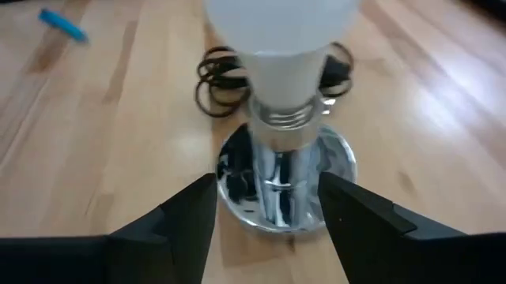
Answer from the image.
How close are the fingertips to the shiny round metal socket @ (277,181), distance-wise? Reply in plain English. Approximately 5.6 centimeters.
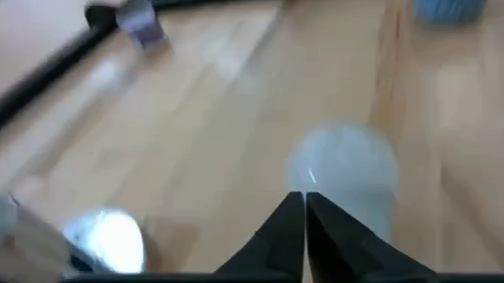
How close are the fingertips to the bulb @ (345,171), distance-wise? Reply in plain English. Approximately 5.1 centimeters.
